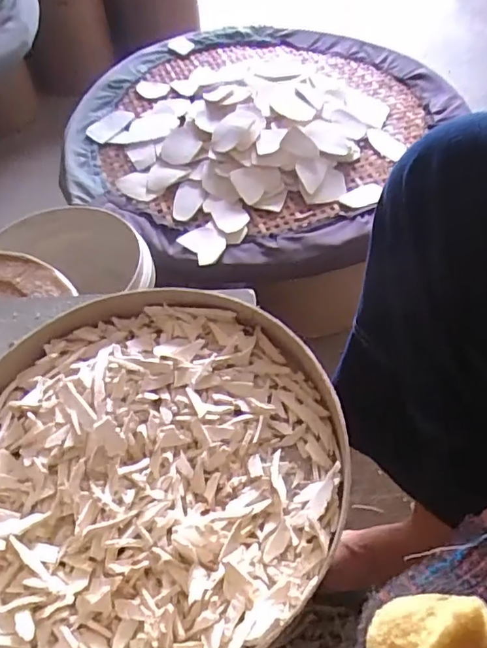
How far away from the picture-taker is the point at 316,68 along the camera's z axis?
106.7 cm

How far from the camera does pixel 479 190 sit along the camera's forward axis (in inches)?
13.71

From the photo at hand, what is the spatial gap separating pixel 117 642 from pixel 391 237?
1.124 ft

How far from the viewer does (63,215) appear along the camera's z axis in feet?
2.780

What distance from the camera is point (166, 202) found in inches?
37.60

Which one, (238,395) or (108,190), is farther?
(108,190)

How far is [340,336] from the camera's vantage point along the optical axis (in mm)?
1063

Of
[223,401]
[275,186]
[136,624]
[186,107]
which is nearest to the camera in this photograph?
[136,624]

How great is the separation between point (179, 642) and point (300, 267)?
0.622 meters

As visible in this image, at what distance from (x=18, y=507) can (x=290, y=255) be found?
0.582 m

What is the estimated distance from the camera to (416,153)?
35.3 centimetres

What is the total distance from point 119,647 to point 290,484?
0.508 ft

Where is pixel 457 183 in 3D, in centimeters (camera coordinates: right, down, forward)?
(14.4, -9.5, 34.6)

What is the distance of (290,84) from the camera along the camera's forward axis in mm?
980

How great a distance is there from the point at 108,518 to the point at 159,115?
3.017 ft

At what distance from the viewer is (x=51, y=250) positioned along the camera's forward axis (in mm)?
871

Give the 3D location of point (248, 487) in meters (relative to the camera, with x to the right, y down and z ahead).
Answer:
(0.004, 0.122, 0.383)

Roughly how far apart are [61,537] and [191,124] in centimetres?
81.8

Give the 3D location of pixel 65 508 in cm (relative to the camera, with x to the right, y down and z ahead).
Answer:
(-13.1, 13.5, 37.6)

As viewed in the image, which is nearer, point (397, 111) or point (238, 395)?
point (238, 395)

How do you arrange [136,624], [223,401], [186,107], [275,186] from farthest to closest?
[186,107] > [275,186] > [223,401] > [136,624]

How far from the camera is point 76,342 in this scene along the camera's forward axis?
18.17 inches

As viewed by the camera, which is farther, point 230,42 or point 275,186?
point 230,42
